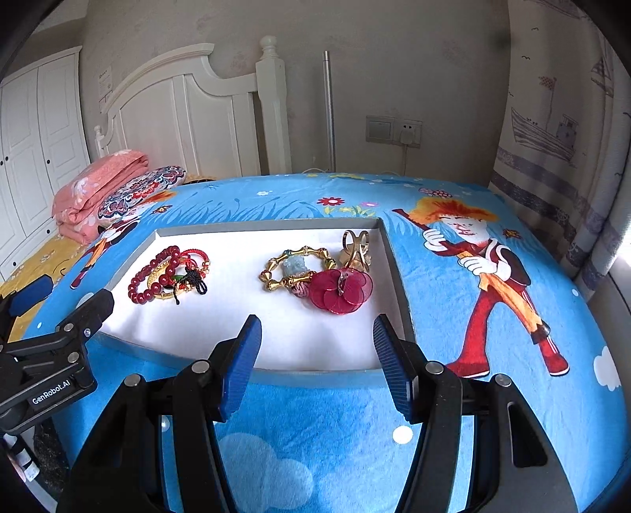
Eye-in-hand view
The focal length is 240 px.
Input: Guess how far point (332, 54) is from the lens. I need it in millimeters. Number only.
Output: 563
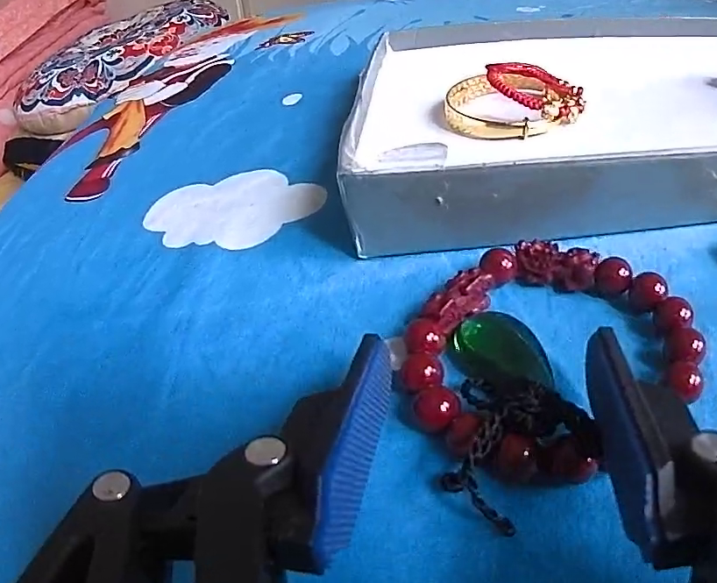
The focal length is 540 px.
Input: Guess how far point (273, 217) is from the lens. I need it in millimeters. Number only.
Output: 221
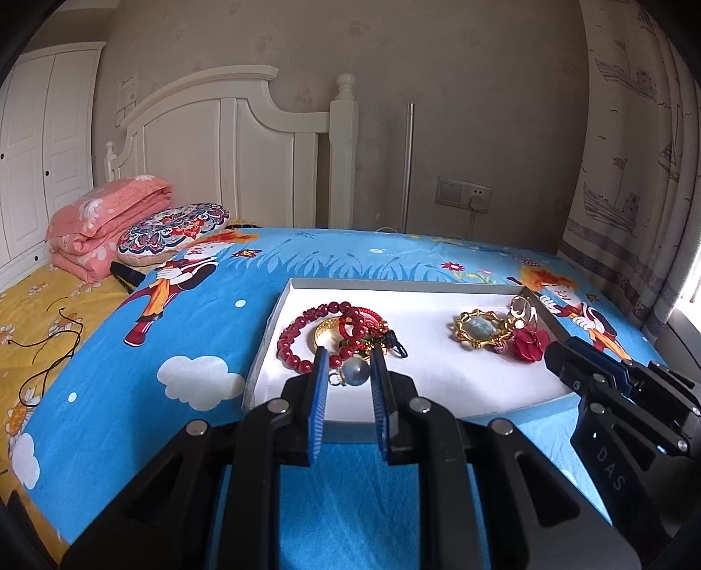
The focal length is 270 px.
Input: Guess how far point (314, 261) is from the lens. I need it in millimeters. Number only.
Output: 410
